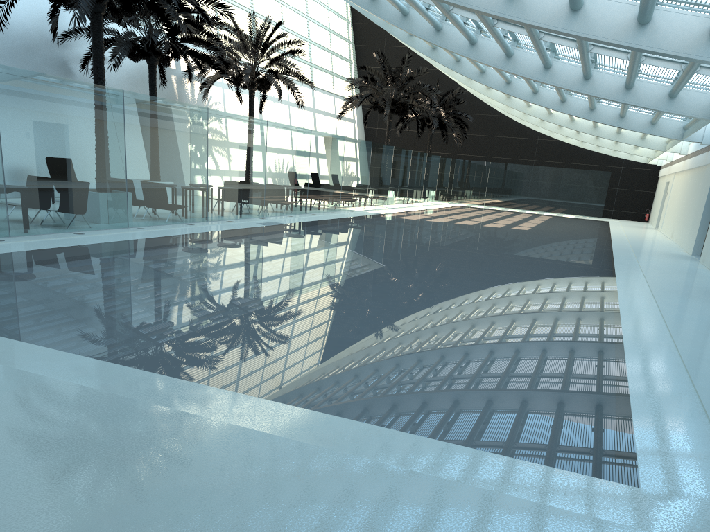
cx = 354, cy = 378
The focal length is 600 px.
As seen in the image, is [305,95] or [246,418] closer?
[246,418]

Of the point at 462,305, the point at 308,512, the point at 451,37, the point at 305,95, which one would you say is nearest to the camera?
the point at 308,512

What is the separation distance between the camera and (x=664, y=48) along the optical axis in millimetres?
8453

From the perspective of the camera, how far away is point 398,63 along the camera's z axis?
39.0 meters

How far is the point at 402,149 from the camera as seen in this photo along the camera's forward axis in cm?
2812

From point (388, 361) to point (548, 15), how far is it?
664 cm

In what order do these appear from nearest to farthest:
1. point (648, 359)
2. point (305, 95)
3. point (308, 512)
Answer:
1. point (308, 512)
2. point (648, 359)
3. point (305, 95)

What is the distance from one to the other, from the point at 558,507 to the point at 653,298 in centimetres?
803

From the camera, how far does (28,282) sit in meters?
7.33

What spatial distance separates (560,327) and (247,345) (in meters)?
4.03

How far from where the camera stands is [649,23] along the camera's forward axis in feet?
27.7

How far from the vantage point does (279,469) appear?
3.34 m

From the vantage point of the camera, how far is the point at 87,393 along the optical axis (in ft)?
13.5

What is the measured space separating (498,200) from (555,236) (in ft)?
59.7

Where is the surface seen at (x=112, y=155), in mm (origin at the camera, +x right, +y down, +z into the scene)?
(-4772, -4393, 11903)

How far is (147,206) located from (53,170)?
252 cm

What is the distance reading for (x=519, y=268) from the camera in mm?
12339

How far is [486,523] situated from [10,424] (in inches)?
109

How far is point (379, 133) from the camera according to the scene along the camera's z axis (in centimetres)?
4069

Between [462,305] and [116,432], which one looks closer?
[116,432]

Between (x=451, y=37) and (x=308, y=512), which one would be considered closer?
(x=308, y=512)

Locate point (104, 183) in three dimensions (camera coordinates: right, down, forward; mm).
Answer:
(-4912, -3828, 11846)

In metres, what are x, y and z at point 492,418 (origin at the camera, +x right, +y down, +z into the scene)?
(1.01, 0.30, 4.44)
